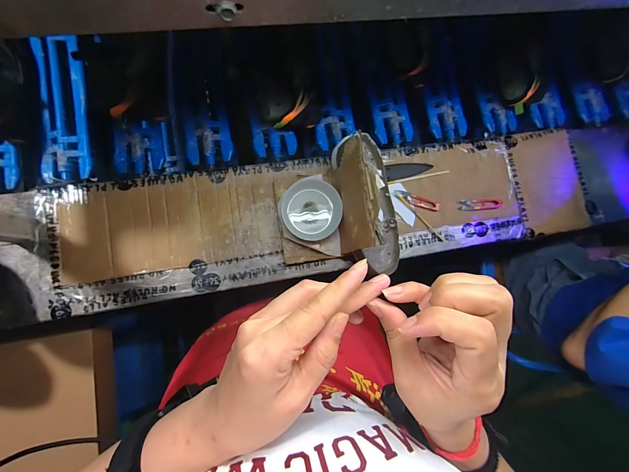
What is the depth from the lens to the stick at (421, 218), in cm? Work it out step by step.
Opposite edges: (396, 193), (444, 241)
Actual size across the view ≈ 14.4 cm
Size in pixels = √((444 − 396)² + (241 − 193)²) = 68 px
Focal length ≈ 280 px
Depth = focal length × actual size / size in pixels = 280 × 14.4 / 68 = 59.3 cm
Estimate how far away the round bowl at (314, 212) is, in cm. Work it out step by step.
Opposite edges: (310, 176), (310, 241)
Actual size across the view ≈ 12.6 cm
Size in pixels = 241 − 176 = 65 px
Depth = focal length × actual size / size in pixels = 280 × 12.6 / 65 = 54.3 cm
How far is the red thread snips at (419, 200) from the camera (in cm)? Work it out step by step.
Opposite edges: (393, 193), (439, 209)
Actual size across the view ≈ 10.4 cm
Size in pixels = √((439 − 393)² + (209 − 193)²) = 49 px
Depth = focal length × actual size / size in pixels = 280 × 10.4 / 49 = 59.4 cm
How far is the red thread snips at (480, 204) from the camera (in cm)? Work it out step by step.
Opposite edges: (459, 205), (502, 204)
Actual size across the view ≈ 9.5 cm
Size in pixels = √((502 − 459)² + (205 − 204)²) = 43 px
Depth = focal length × actual size / size in pixels = 280 × 9.5 / 43 = 61.9 cm
